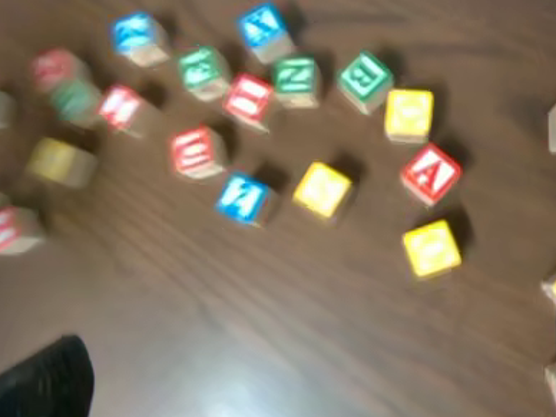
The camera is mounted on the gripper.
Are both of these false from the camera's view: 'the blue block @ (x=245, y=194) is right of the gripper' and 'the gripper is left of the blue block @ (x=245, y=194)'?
yes

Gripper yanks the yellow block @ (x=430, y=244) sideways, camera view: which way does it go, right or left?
left

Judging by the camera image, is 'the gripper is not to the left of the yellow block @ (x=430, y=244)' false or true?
false

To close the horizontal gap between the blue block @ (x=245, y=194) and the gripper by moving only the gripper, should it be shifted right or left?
left

